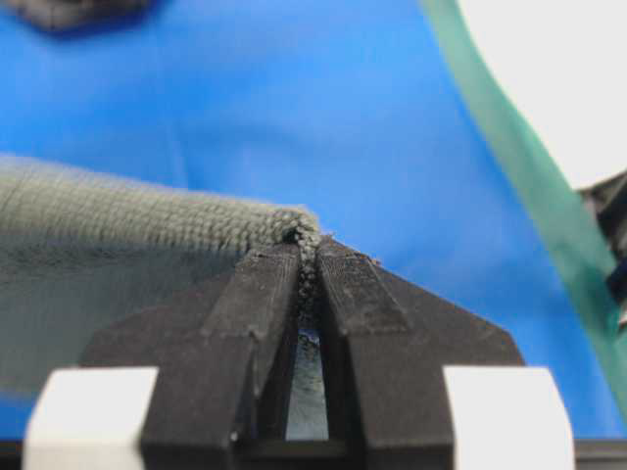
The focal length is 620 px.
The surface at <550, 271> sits 44.3 centimetres from the camera.
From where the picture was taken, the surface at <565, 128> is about 50.0 centimetres away.
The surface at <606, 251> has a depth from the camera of 44.8 centimetres.
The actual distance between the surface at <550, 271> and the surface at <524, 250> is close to 2.3 centimetres.
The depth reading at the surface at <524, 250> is 45.2 centimetres.
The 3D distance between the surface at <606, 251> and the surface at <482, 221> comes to 9.0 centimetres.
